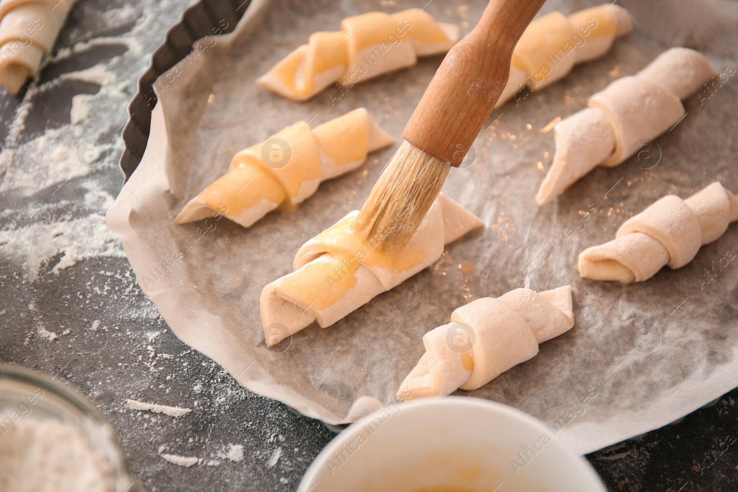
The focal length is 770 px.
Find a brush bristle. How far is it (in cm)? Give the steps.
Pixel: (401, 198)
Opposite edges: (372, 244), (428, 154)
Apparent size = √((428 - 372)² + (244 - 154)²) = 106 px
Physical size ≈ 4.3 cm
Depth = focal length × physical size / apparent size = 770 × 4.3 / 106 = 31.2 cm
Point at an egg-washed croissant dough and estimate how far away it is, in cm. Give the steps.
Pixel: (354, 270)
Opposite edges: (261, 315), (472, 213)
Apparent size = √((472 - 261)² + (315 - 213)²) = 234 px
Physical size ≈ 9.6 cm
Depth = focal length × physical size / apparent size = 770 × 9.6 / 234 = 31.6 cm
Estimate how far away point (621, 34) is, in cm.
42.8
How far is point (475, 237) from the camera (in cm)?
35.4
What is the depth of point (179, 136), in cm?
36.7
